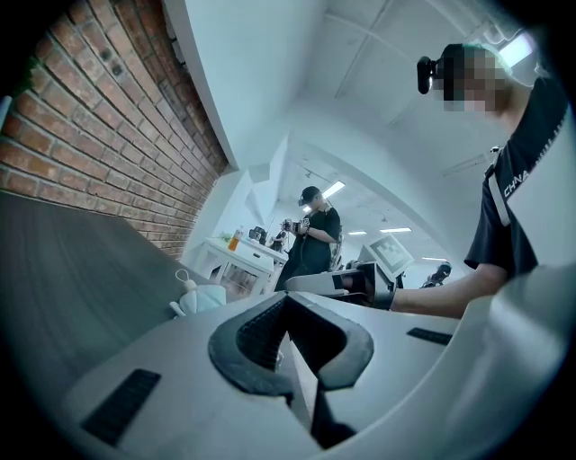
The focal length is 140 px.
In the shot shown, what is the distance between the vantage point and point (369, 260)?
0.176 meters

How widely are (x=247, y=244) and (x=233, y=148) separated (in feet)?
6.108

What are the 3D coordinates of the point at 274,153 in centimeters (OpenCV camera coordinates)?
(-11.6, -71.4, 123.0)

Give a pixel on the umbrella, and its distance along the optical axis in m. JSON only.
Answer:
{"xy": [202, 297], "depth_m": 0.224}

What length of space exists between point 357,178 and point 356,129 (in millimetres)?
701

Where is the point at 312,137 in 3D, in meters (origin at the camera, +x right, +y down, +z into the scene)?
(0.303, -1.051, 1.418)

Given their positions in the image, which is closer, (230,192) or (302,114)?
(230,192)

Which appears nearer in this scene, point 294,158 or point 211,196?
point 211,196

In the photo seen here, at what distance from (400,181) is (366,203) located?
2.380m

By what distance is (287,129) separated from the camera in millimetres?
1262

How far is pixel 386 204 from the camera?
3.341 m

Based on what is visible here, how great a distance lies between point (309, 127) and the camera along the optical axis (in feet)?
4.668

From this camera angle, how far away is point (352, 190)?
3.577 meters

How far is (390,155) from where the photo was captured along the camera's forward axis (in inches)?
60.99

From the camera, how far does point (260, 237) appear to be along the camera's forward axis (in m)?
3.276

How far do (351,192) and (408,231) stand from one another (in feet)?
7.124

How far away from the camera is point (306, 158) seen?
10.126ft

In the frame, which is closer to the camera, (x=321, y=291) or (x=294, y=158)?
(x=321, y=291)
